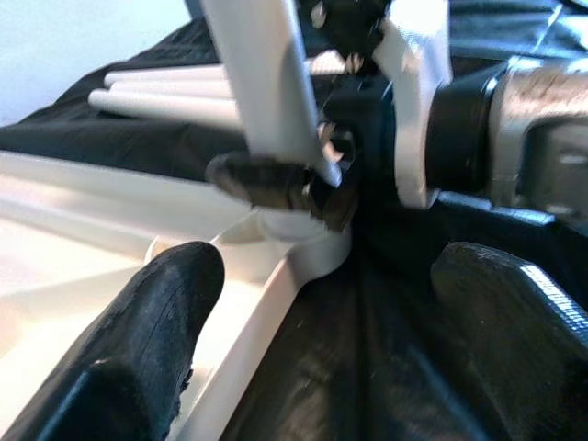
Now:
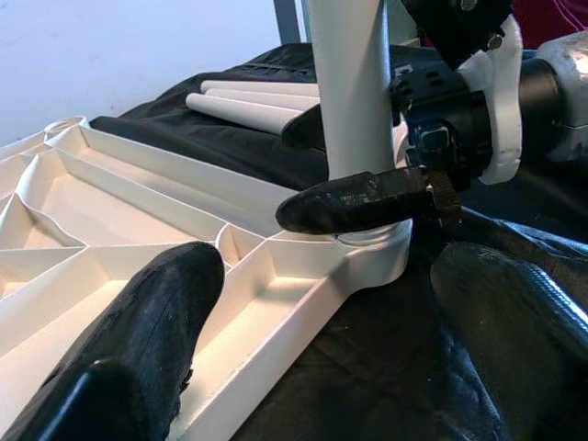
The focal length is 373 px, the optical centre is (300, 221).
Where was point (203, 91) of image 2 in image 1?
[108, 86]
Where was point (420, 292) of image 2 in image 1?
[365, 277]
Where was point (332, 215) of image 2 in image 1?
moved
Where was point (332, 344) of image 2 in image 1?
[286, 350]
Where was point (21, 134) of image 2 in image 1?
out of view
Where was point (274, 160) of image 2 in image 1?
[197, 155]
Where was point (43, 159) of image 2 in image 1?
out of view
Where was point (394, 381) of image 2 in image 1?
[353, 376]
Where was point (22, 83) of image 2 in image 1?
out of view
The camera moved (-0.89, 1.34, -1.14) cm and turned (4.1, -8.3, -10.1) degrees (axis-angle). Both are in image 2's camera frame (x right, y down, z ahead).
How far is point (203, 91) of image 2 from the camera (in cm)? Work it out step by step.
Same point in image 1: (108, 86)
Lens distortion: small
Corrected for the turn = (108, 86) rotated by (-4.1, 8.3, 10.1) degrees = (197, 98)
Shift in y = 98 - 91 = 7 px, too small to triangulate
Estimated depth ~ 59.8 cm
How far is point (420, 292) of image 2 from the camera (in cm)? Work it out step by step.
Same point in image 1: (365, 277)
Lens distortion: small
Corrected for the turn = (365, 277) rotated by (-4.1, 8.3, 10.1) degrees = (410, 323)
Shift in y = 323 - 292 = 31 px
Pixels from centre = 323 - 221 = 102 px
Depth = (focal length * move down - pixels from centre * move ahead) / shift = (373 * 1.34 - 102 * (-1.14)) / 31 = (499.82 - (-116.28)) / 31 = 616.1 / 31 = 19.9 cm
